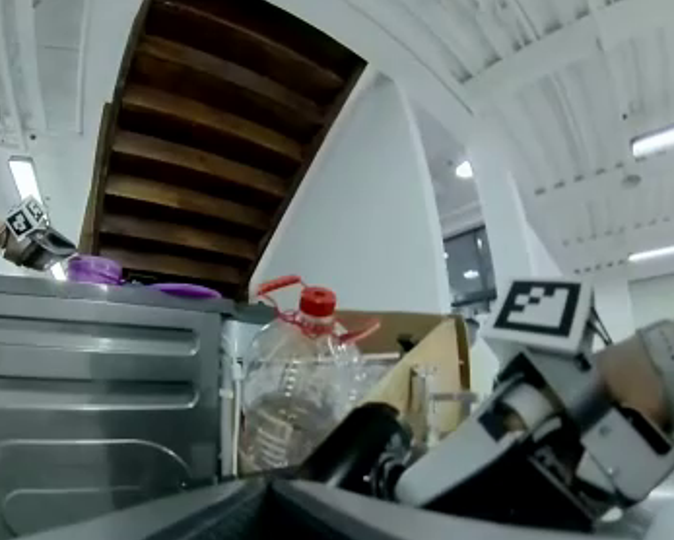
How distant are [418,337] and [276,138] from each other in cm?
162.3

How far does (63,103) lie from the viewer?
1.35 metres

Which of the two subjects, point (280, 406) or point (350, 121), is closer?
point (280, 406)

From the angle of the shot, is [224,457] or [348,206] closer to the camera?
[224,457]

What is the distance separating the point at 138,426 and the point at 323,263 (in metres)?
1.61

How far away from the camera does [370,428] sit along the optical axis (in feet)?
0.78

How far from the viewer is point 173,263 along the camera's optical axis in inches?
83.97

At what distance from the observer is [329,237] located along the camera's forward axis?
1912mm

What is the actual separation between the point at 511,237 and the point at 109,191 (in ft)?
8.33

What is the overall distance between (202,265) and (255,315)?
3.394ft

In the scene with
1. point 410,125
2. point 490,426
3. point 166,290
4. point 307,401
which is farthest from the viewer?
point 410,125

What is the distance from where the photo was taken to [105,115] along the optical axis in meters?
1.49

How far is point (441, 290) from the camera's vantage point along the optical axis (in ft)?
4.23

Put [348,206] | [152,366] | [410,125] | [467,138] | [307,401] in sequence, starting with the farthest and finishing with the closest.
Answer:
[467,138] → [348,206] → [410,125] → [307,401] → [152,366]

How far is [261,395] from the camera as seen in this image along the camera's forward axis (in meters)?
0.49

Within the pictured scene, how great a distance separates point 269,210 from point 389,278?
1.19m

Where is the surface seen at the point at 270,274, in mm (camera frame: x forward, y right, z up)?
(2396, -540, -32)

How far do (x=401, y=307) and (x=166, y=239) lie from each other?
5.372 ft

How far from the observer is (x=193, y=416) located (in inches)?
16.15

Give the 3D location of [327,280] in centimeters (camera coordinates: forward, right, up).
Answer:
(184.3, -5.8, -6.5)

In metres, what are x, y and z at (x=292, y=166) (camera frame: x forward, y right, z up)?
(2.046, -0.290, 0.734)

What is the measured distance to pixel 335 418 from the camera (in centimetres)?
48.9

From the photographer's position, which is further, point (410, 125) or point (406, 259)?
point (410, 125)
